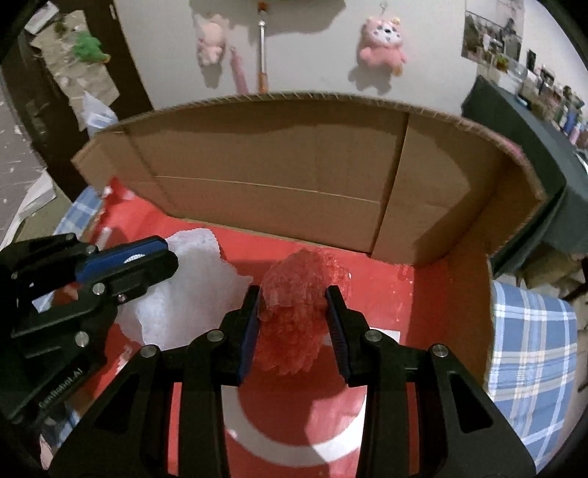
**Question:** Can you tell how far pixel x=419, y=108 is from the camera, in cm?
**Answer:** I'd say 8.0 cm.

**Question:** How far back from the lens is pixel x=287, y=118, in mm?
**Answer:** Its depth is about 109 mm.

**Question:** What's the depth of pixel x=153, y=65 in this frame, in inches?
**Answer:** Roughly 35.0 in.

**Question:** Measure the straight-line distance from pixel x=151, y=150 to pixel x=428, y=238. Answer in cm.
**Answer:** Just about 23.5 cm.

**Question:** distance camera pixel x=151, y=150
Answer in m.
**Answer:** About 0.157 m from the camera.

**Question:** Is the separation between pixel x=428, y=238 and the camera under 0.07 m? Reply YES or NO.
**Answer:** NO

